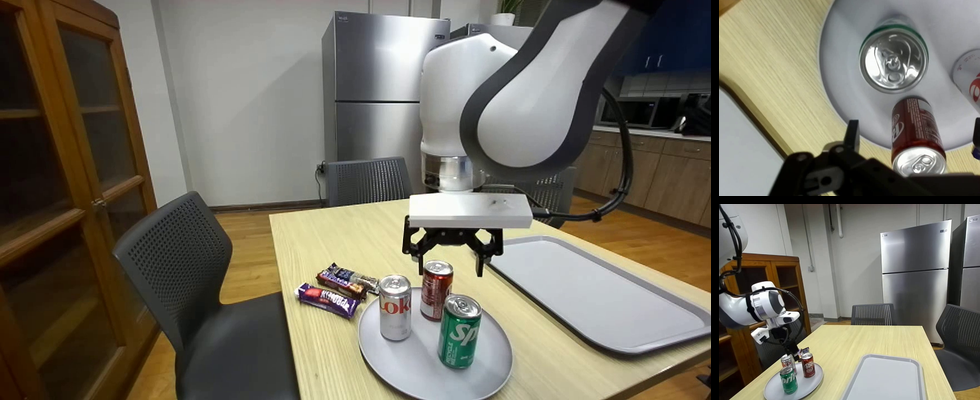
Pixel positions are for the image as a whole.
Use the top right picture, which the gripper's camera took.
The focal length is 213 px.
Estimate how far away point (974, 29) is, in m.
0.249
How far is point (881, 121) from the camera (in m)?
0.316
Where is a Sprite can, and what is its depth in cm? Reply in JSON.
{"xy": [893, 59], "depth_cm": 17.4}
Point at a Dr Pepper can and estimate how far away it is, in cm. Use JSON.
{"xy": [916, 126], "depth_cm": 23.2}
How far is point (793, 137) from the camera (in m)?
0.346
